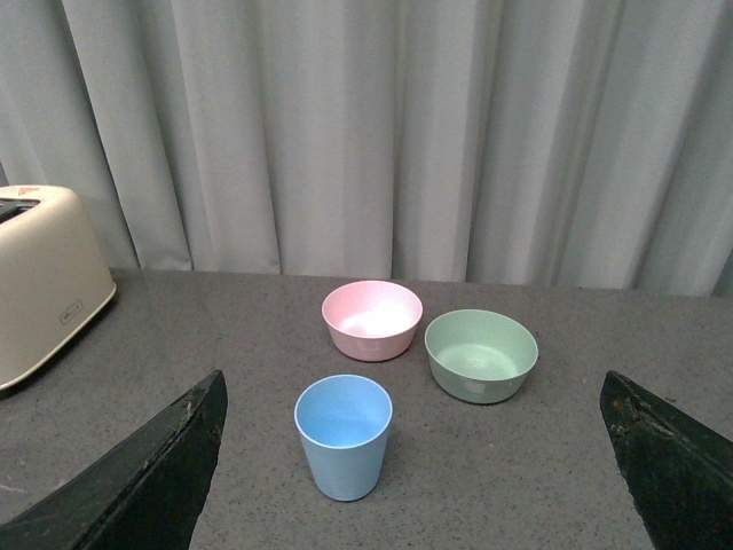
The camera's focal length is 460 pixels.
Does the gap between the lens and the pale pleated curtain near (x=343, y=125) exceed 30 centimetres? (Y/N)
Y.
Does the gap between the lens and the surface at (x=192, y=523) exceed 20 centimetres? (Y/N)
N.
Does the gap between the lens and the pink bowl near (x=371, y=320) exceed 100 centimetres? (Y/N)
N.
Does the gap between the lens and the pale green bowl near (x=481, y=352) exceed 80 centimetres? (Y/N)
N.
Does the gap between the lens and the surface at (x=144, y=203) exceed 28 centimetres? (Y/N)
Y.
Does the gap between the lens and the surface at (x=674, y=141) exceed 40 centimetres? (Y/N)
Y.
